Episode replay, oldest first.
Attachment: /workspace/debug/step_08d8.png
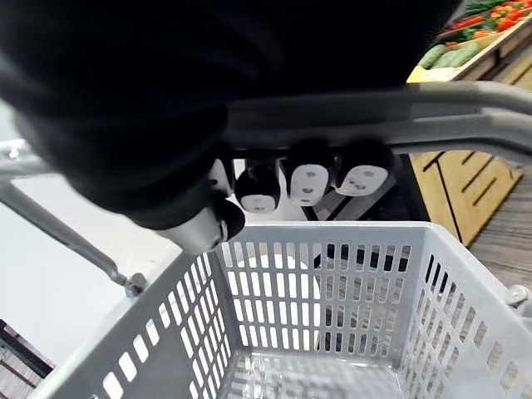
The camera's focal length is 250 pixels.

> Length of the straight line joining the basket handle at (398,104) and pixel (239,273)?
Around 27.6 cm.
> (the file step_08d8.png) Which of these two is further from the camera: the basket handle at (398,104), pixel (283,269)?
Pixel (283,269).
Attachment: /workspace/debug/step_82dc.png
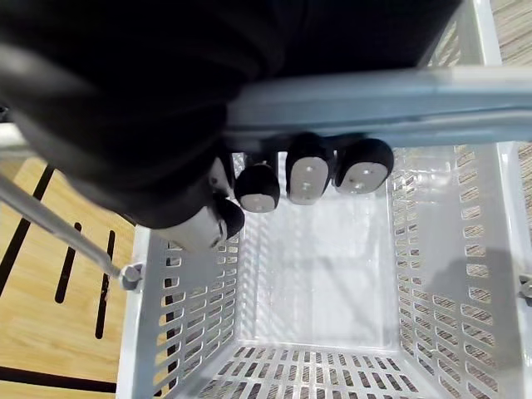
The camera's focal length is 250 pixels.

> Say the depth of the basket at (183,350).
Around 22.4 cm.
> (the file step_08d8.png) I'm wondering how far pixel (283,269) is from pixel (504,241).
Around 127.0 cm.
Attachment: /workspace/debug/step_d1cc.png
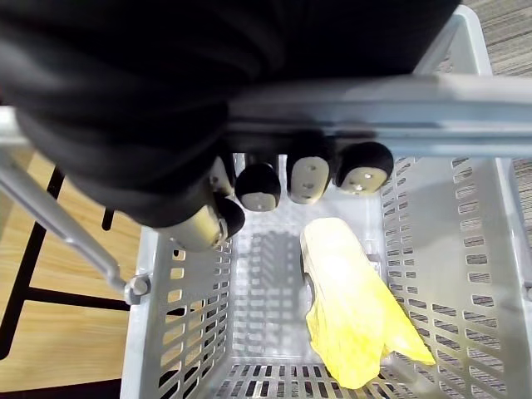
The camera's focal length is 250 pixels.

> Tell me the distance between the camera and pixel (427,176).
Around 24.6 cm.
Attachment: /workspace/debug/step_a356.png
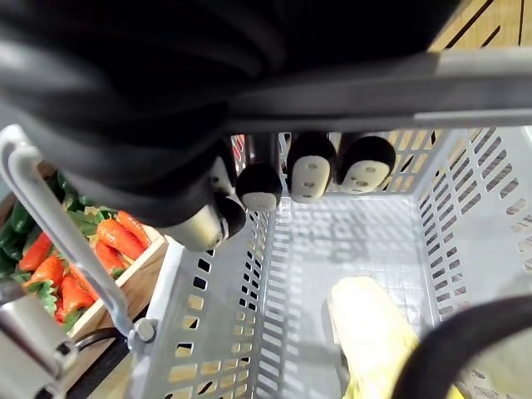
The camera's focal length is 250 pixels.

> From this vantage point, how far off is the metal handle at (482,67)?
Around 5.2 cm.
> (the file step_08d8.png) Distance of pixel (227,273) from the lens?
Around 31.5 cm.
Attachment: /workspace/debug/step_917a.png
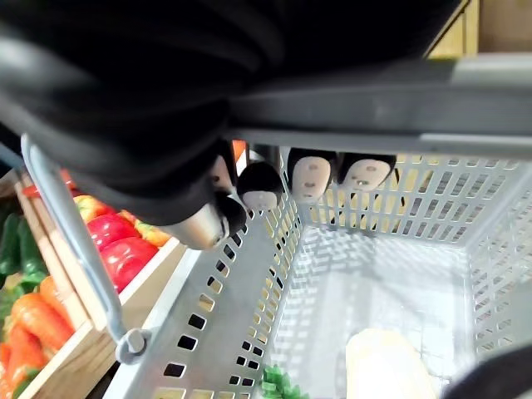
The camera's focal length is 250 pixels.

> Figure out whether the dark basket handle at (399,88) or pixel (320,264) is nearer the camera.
The dark basket handle at (399,88).
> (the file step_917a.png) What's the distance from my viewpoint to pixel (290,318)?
Around 31.4 cm.
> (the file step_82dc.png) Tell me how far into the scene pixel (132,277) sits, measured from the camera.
Around 16.9 cm.
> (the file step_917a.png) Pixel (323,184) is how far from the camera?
Around 9.3 cm.
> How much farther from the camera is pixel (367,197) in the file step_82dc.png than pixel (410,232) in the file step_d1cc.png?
6.1 cm.
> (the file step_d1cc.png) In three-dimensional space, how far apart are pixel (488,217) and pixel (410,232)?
Around 10.3 cm.
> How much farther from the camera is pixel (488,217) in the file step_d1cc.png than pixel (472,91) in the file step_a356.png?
11.9 cm.
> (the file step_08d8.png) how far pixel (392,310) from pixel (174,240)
Around 28.1 cm.
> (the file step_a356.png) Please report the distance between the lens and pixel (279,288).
Around 34.2 cm.
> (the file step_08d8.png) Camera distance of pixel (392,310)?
Around 28.1 cm.
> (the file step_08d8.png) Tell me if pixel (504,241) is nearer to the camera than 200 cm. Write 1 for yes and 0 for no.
1
